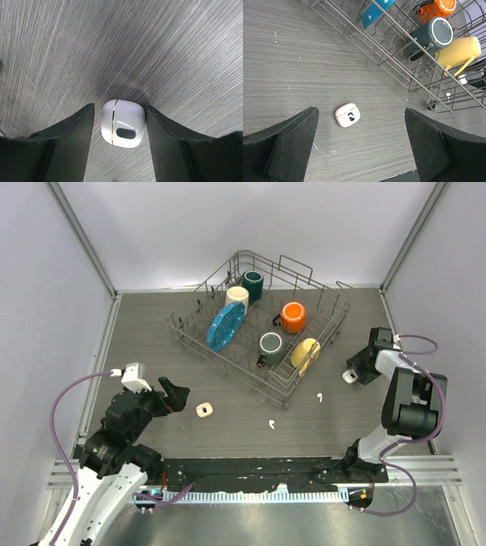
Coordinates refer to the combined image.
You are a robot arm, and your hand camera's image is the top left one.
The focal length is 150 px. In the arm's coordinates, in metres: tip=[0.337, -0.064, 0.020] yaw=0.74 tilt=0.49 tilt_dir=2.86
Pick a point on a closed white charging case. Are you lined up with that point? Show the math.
Closed white charging case: at (123, 123)
Where the gripper would land: (119, 108)
Offset right in the image ≈ 0.009 m
Offset up in the image ≈ -0.005 m
Image right, in the arm's axes = (cos(yaw), sin(yaw)) = (cos(0.74), sin(0.74)) = (0.738, 0.674)
Image up, in the arm's axes = (-sin(yaw), cos(yaw)) = (-0.674, 0.738)
Move = offset right * image right + offset up * image up = 0.009 * (0.738, 0.674) + (-0.005) * (-0.674, 0.738) = (0.010, 0.002) m
Goal = tip + move = (0.337, -0.064) + (0.010, 0.002) = (0.347, -0.062) m
Distance to move = sqrt(0.010^2 + 0.002^2) = 0.010 m
Lined up (within 0.02 m)? 0.010 < 0.02, so yes
